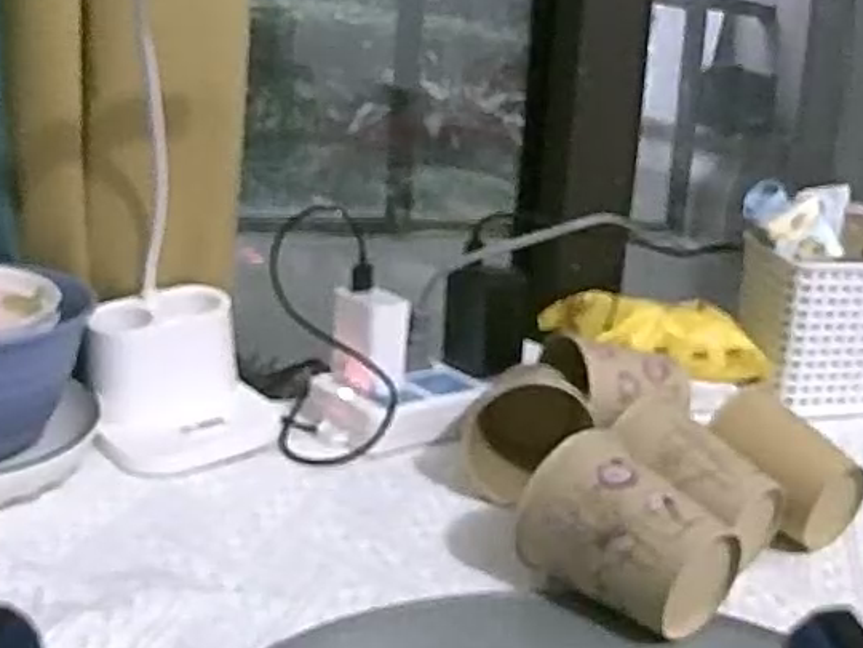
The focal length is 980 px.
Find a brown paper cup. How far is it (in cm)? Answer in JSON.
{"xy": [601, 522], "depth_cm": 40.4}
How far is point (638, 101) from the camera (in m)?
0.713
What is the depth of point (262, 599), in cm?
42.3
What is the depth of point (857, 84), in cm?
85.1
